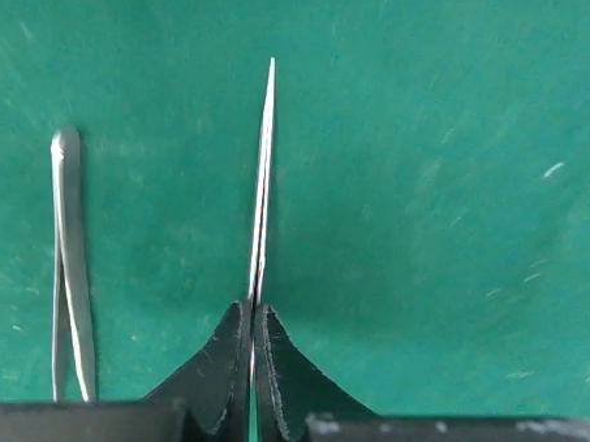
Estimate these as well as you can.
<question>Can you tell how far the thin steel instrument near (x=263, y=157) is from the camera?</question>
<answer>Roughly 13 centimetres from the viewpoint.</answer>
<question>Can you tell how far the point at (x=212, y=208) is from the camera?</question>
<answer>Roughly 14 centimetres from the viewpoint.</answer>
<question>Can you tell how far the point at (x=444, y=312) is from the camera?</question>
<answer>Roughly 15 centimetres from the viewpoint.</answer>
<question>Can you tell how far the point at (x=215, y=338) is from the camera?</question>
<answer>Roughly 11 centimetres from the viewpoint.</answer>
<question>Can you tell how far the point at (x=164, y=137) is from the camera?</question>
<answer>Roughly 13 centimetres from the viewpoint.</answer>
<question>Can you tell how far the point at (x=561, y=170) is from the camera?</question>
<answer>Roughly 13 centimetres from the viewpoint.</answer>
